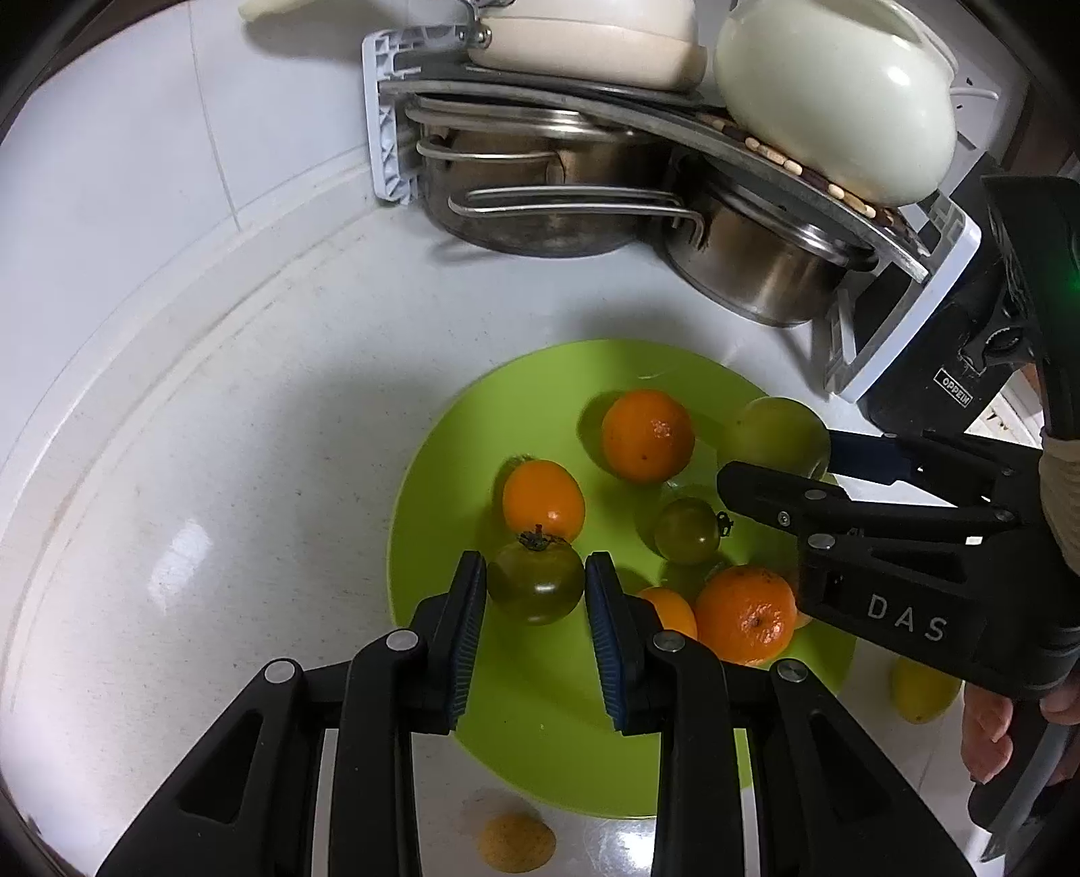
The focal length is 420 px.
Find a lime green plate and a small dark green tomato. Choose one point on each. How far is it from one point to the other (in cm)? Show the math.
Lime green plate: at (538, 723), depth ≈ 12.7 cm
Small dark green tomato: at (538, 577), depth ≈ 11.2 cm
Difference in the image plane ≈ 6.2 cm
Depth difference = 12.7 − 11.2 = 1.5 cm
Straight-line distance = √(difference in the image plane² + depth difference²) = √(6.2² + 1.5²) = 6.4 cm
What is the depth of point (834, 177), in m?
0.135
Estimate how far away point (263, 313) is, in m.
0.233
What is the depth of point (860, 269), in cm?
20.2
